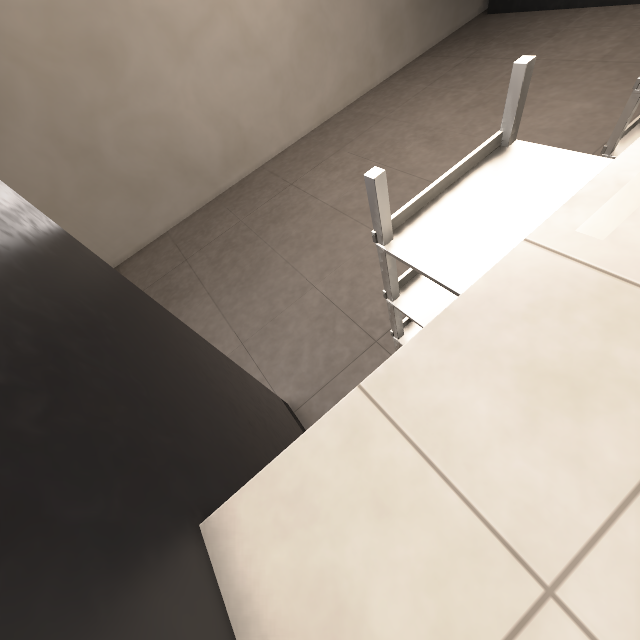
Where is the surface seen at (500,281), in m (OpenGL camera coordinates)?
(0.192, 0.041, -0.302)

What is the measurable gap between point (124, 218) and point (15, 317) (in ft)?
8.033

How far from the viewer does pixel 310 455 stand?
26.4 centimetres

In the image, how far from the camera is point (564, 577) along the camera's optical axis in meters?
0.180

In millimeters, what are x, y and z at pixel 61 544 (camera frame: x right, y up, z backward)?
(-144, -125, -158)

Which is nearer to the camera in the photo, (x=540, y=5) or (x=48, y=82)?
(x=48, y=82)

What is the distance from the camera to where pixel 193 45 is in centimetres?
187.4

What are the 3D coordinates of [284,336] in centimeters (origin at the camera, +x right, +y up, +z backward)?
(-18.2, -8.5, -146.0)

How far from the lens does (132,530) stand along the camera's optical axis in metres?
0.201

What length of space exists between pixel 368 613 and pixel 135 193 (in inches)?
105.64

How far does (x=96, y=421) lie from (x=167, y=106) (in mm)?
2489

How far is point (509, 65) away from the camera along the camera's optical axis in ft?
7.347

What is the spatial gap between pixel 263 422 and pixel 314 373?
24.13 inches

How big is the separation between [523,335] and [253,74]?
8.996 ft

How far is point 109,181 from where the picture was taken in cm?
202.4

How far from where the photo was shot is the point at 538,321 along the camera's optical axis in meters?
0.269

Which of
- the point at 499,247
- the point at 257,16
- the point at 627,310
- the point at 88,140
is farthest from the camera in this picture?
the point at 257,16

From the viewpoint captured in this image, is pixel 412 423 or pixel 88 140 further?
pixel 88 140

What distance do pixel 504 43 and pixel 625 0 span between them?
32.05 inches

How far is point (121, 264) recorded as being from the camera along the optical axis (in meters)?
2.355

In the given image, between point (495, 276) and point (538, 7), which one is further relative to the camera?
point (538, 7)

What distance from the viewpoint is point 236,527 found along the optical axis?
0.821 ft

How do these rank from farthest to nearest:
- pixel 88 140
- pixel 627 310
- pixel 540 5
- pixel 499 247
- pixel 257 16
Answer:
pixel 540 5
pixel 257 16
pixel 88 140
pixel 499 247
pixel 627 310
